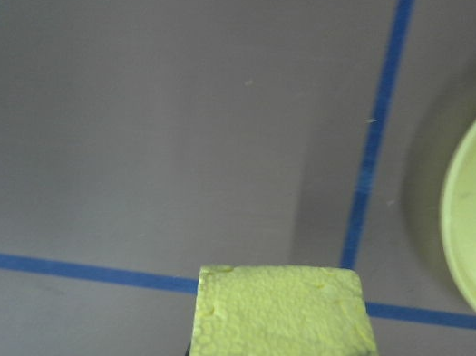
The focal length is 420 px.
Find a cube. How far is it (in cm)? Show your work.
Pixel: (283, 334)
Endpoints: (191, 343), (375, 343)
Apparent span = 375 - 191 = 184 px
True span ≈ 5.4 cm
Depth = focal length * true span / apparent span = 420 * 5.4 / 184 = 12.3 cm
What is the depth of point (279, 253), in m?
0.27
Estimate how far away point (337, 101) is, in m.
0.26
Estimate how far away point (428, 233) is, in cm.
27.9
